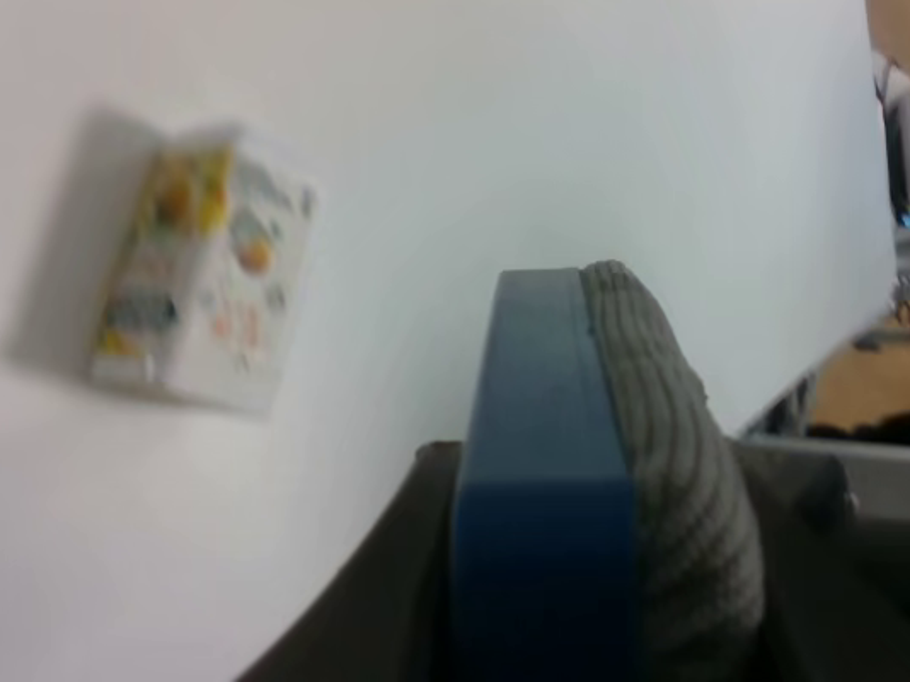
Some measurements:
1. length the carton at column 200, row 282 please
Report lengths in centimeters. Tell me briefly.
At its longest, the carton at column 200, row 282 measures roughly 8.2 cm.
2. Is the width of the carton at column 200, row 282 above 10 cm? Write 1 for yes and 0 for no.
0
3. Give the depth of the carton at column 200, row 282 relative to the camera. Report lengths in centimeters. Tell me briefly.
Measured from the camera, the carton at column 200, row 282 is 29.6 cm away.
